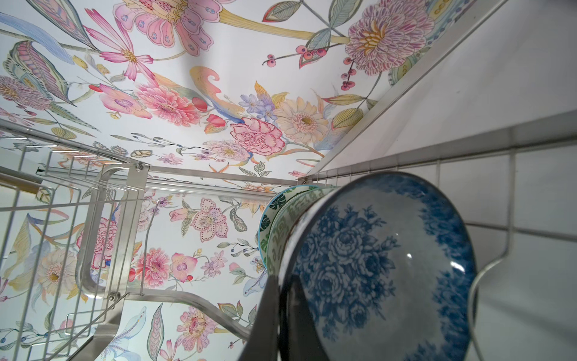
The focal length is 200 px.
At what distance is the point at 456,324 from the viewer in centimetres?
11.5

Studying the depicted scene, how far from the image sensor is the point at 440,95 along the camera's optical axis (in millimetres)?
187

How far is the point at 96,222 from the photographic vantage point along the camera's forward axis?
1.091 ft

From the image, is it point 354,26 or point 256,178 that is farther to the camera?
point 256,178

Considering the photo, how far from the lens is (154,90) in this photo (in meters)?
0.357

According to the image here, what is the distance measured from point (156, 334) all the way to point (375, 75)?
97.0 centimetres

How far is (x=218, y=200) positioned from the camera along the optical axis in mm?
876

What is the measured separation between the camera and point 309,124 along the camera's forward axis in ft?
1.315

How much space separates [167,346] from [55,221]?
1.938 feet

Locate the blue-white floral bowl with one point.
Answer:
[374,265]

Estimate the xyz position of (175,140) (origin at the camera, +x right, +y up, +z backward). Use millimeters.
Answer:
(-274, 73, -526)

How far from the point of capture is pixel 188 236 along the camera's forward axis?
32.02 inches

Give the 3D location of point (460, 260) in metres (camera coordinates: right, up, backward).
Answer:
(0.109, -0.051, -0.122)

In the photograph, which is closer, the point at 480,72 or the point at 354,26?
the point at 480,72

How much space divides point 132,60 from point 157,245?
2.272 feet

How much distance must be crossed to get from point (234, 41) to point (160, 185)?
2.425 ft

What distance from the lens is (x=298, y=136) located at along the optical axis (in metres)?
0.449

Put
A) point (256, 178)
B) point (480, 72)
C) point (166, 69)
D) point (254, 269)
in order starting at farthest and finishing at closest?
point (254, 269) > point (256, 178) > point (166, 69) > point (480, 72)
